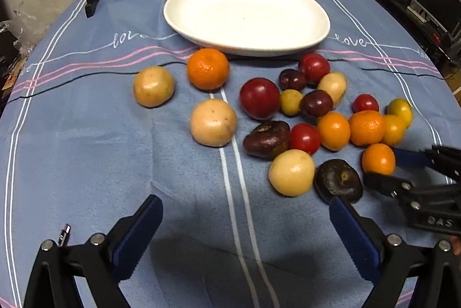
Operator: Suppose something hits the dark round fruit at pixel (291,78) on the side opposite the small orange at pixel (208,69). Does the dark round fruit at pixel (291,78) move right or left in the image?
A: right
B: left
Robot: B
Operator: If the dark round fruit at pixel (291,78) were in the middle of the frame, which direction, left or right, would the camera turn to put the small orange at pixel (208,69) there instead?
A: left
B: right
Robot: A
